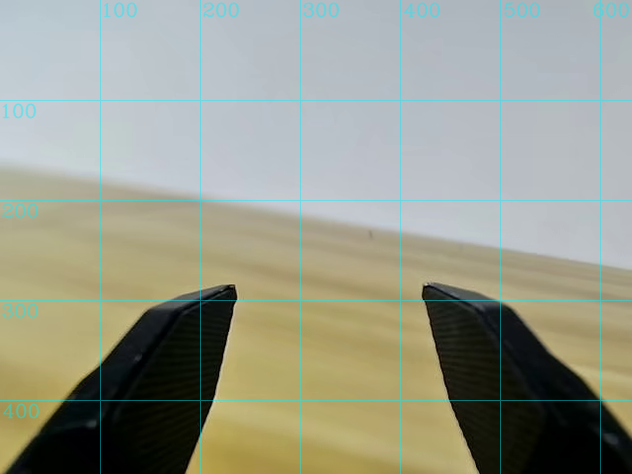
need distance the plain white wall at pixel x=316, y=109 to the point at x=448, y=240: I'd say 31.3 cm.
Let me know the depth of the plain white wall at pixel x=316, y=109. Close to 48.7 cm.
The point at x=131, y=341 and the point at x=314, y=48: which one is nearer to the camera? That would be the point at x=131, y=341.
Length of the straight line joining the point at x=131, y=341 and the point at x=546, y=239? 59.5 cm
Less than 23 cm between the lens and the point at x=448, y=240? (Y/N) N
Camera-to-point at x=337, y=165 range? Around 51.3 cm.
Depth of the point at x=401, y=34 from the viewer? The depth is 43.6 cm.
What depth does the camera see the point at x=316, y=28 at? It's 45.0 cm away.
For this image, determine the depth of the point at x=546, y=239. It's roughly 49.0 cm from the lens.
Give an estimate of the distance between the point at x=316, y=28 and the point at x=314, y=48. Approximately 2.7 cm.
